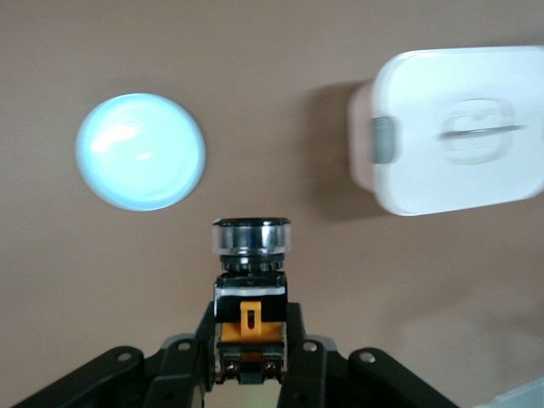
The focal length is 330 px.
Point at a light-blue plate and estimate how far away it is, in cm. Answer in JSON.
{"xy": [140, 150], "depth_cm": 53.6}
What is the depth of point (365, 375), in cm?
10.2
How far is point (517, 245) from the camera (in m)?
0.763
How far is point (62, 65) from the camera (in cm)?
49.1
